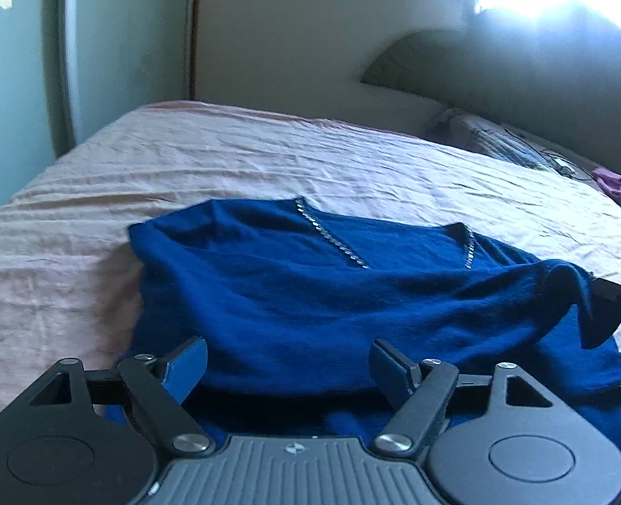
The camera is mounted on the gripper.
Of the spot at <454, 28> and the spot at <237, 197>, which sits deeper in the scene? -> spot at <454, 28>
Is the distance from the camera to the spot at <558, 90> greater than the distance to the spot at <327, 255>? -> yes
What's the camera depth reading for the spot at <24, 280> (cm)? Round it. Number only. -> 21
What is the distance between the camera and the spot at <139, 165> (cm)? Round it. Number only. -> 38
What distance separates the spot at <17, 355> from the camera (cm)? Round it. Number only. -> 16
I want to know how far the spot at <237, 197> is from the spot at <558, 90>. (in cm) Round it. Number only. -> 160
